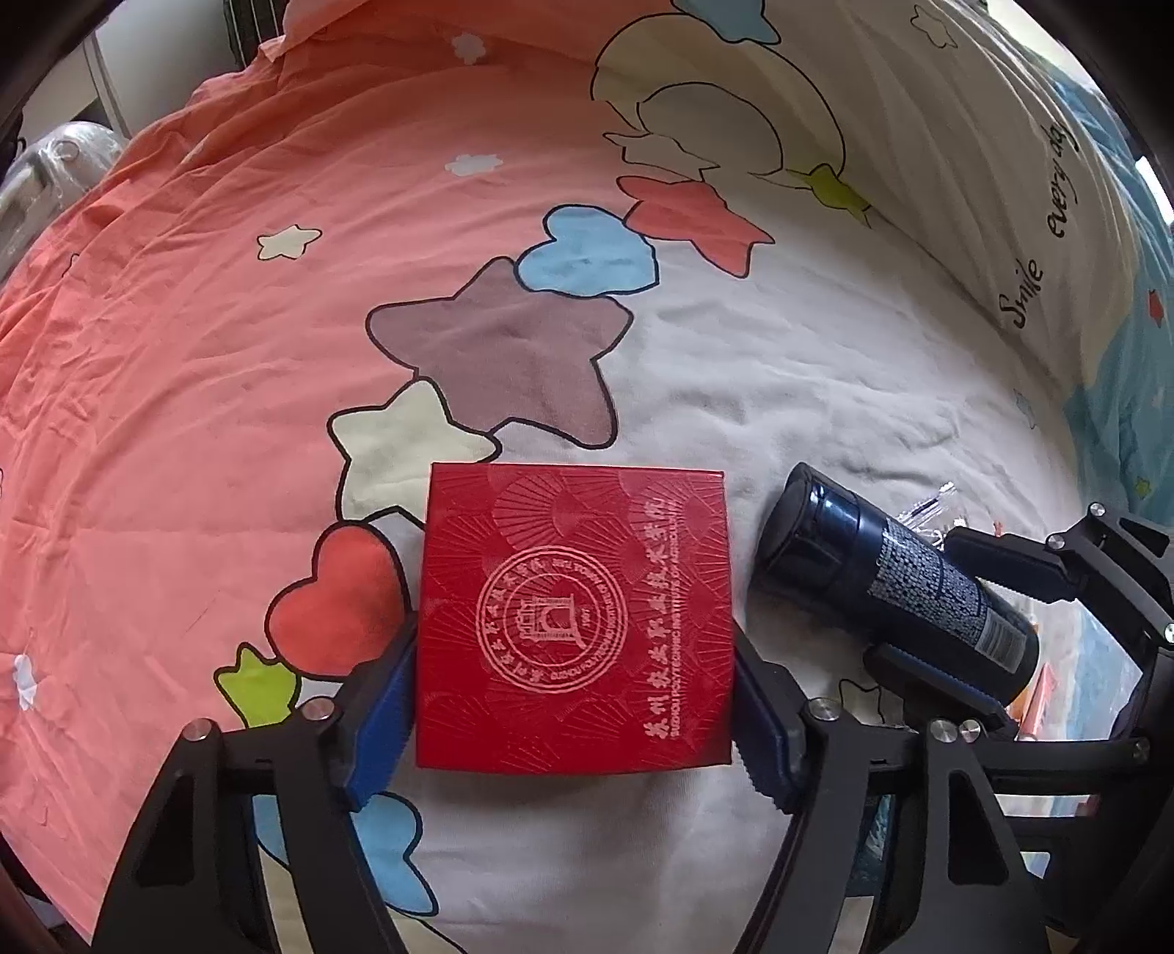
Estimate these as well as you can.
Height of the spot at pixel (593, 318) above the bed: 0.000 m
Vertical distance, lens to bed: 0.127 m
